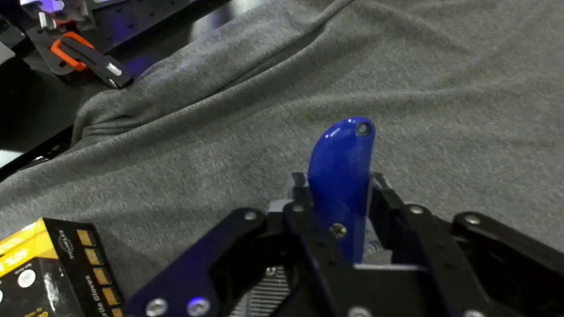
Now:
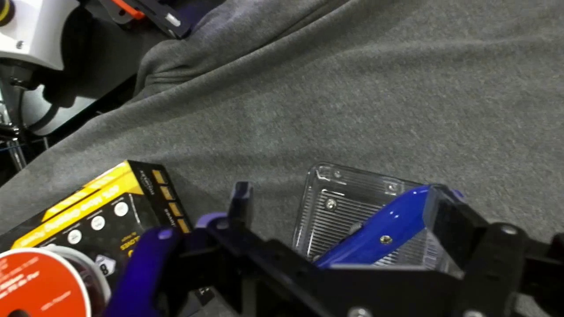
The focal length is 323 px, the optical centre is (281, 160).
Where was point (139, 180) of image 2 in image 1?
[54, 241]
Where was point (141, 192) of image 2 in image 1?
[55, 255]
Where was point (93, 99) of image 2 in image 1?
[21, 152]
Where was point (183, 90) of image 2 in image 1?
[121, 140]
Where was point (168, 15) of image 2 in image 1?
[109, 64]
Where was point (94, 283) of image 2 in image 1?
out of view
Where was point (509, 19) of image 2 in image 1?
[443, 73]
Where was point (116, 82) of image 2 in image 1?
[48, 134]
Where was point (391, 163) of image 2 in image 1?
hidden
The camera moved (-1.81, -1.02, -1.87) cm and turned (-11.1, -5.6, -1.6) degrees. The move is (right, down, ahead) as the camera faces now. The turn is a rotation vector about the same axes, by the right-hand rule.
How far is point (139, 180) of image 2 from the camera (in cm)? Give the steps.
Match in image 1: (54, 241)
Lens distortion: small
With the camera's turn undone = (54, 241) rotated by (11.1, 5.6, 1.6) degrees = (102, 169)
Disparity in x = 102 − 139 = -37 px
Pixels from centre = 102 − 281 = -179 px
Depth = (focal length × move right − pixels from centre × move ahead) / disparity = (323 × (-1.81) − (-179) × (-1.87)) / (-37) = (-584.63 − 334.73) / (-37) = -919.36 / (-37) = 24.8 cm
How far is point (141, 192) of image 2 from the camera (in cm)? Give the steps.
Match in image 1: (55, 255)
Lens distortion: small
With the camera's turn undone = (55, 255) rotated by (11.1, 5.6, 1.6) degrees = (104, 181)
Disparity in x = 104 − 141 = -37 px
Pixels from centre = 104 − 281 = -177 px
Depth = (focal length × move right − pixels from centre × move ahead) / disparity = (323 × (-1.81) − (-177) × (-1.87)) / (-37) = (-584.63 − 330.99) / (-37) = -915.62 / (-37) = 24.7 cm
